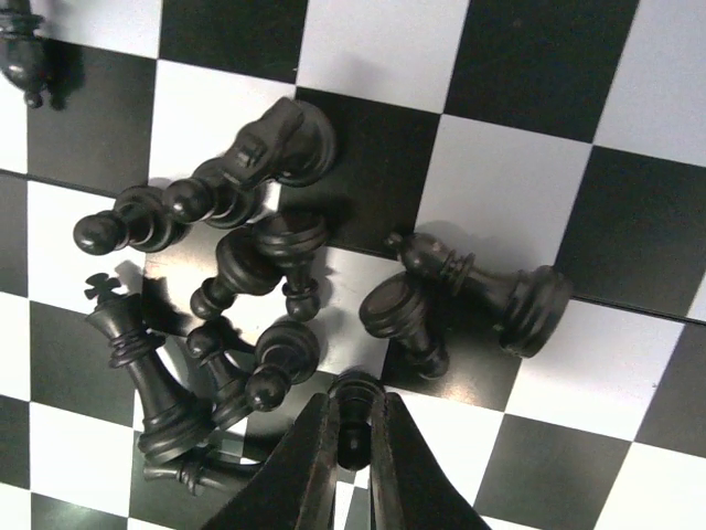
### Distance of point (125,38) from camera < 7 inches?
yes

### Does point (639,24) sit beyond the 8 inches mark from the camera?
no

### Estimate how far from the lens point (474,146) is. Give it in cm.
9.1 centimeters

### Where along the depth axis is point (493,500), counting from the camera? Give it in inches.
4.4 inches

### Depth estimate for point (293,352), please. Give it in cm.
9.8 centimeters

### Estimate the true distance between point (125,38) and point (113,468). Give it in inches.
4.5 inches

